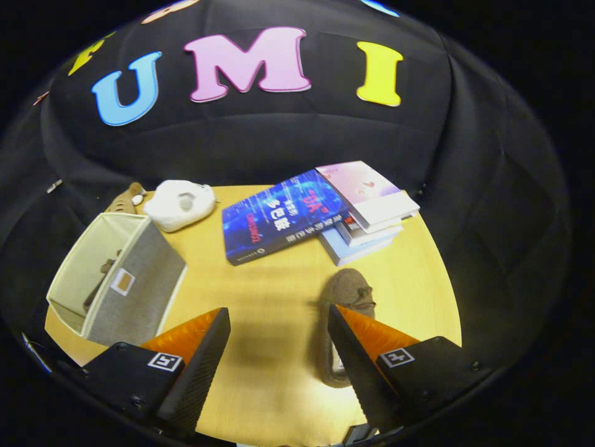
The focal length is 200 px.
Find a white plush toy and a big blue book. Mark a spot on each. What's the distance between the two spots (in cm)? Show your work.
White plush toy: at (182, 202), depth ~ 44.0 cm
Big blue book: at (281, 216), depth ~ 42.2 cm
Gap in the image plane ~ 23.9 cm
Depth gap = 44.0 - 42.2 = 1.8 cm
Distance = sqrt(gap in the image plane**2 + depth gap**2) = sqrt(23.9**2 + 1.8**2) = 24.0 cm
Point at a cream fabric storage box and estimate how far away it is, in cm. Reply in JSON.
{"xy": [124, 317], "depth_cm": 22.6}
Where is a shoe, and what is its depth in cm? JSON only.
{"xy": [347, 289], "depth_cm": 28.9}
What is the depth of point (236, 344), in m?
0.291
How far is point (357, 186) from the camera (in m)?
0.448
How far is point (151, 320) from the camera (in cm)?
29.3
